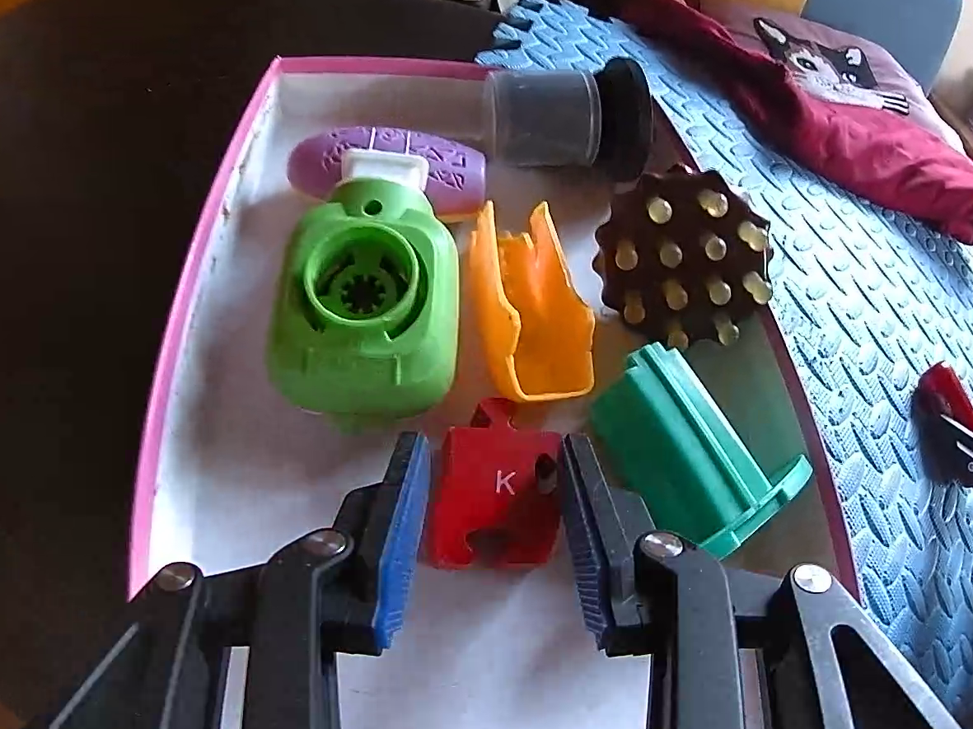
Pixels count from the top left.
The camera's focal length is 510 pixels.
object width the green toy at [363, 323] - 4.6 centimetres
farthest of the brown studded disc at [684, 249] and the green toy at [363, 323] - the brown studded disc
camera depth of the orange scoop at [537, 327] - 14.7 centimetres
